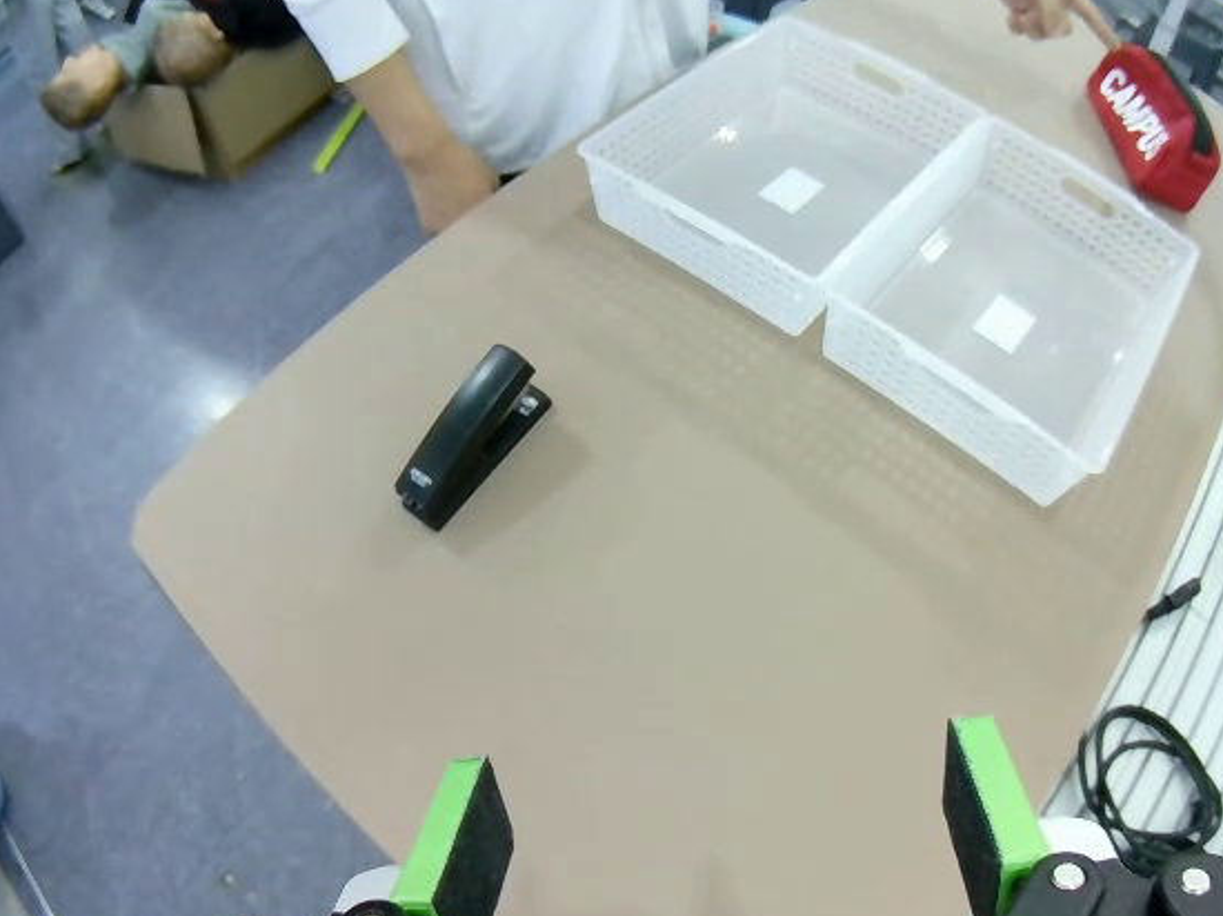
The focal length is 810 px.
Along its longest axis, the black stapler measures 12 cm.
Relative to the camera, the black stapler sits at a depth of 49 cm.
